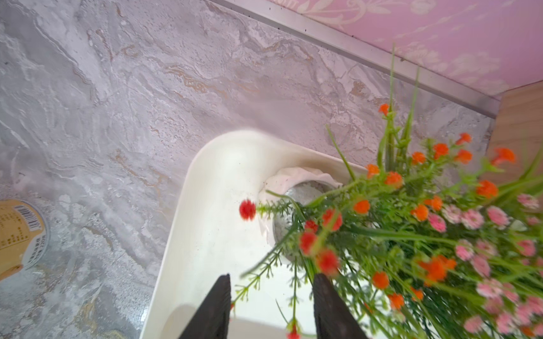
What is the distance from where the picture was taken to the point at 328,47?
271mm

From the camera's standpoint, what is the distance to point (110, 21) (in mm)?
238

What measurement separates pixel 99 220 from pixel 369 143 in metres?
0.333

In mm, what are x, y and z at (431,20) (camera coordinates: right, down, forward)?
(176, -154, 229)

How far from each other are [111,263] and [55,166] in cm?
11.7

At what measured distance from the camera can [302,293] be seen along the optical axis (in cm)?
26.7

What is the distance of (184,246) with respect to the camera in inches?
9.85

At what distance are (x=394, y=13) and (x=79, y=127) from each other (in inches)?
14.59

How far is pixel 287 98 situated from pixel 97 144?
22.3 cm

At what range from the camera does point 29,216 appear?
0.721ft

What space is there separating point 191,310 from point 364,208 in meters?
0.238

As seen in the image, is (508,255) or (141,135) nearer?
(508,255)

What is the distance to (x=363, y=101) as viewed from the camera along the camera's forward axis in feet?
0.902

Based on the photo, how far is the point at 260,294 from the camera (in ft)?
0.857

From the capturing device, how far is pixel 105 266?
9.57 inches

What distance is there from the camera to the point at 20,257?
209 millimetres

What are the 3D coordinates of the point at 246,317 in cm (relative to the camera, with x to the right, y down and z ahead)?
(-2.9, 16.5, 26.0)

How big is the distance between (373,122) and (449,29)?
0.389 ft

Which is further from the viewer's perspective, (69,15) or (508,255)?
(69,15)

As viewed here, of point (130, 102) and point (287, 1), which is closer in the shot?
point (130, 102)

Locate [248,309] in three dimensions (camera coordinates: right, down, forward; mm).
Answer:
(-27, 156, 260)
